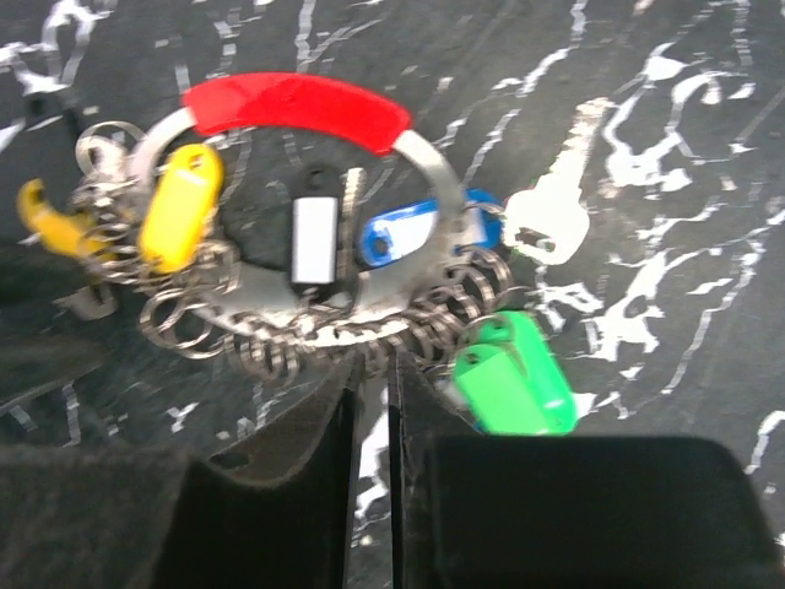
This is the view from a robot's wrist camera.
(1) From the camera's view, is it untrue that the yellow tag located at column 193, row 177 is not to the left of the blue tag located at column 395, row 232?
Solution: Yes.
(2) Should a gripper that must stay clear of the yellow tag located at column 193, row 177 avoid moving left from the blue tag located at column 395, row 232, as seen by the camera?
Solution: Yes.
